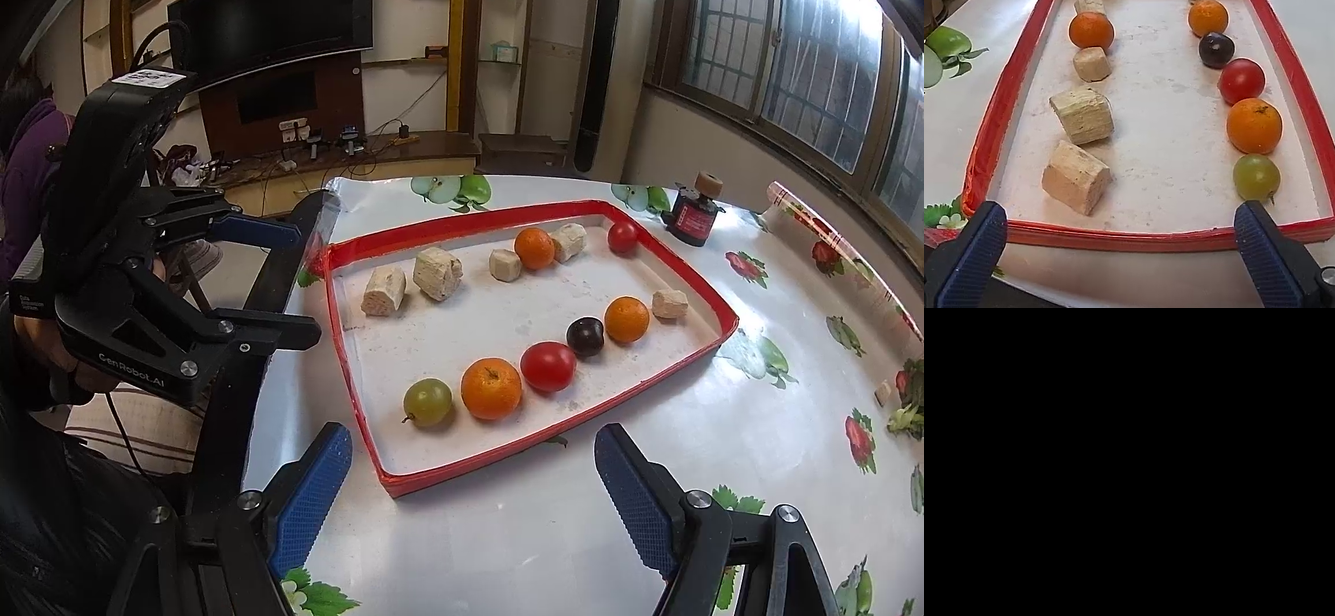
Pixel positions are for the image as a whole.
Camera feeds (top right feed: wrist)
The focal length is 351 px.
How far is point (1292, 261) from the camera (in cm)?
7.7
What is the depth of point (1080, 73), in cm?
25.7
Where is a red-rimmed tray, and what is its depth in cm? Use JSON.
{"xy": [1012, 80], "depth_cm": 24.0}
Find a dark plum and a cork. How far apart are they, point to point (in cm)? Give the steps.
Dark plum: pixel (1215, 50), depth ≈ 25.3 cm
Cork: pixel (1088, 2), depth ≈ 29.4 cm
Offset in the image plane ≈ 11.0 cm
Depth offset = 29.4 - 25.3 = 4.1 cm
Distance = √(offset in the image plane² + depth offset²) = √(11.0² + 4.1²) = 11.7 cm
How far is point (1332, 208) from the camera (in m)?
0.163
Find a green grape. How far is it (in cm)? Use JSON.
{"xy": [1257, 177], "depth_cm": 17.4}
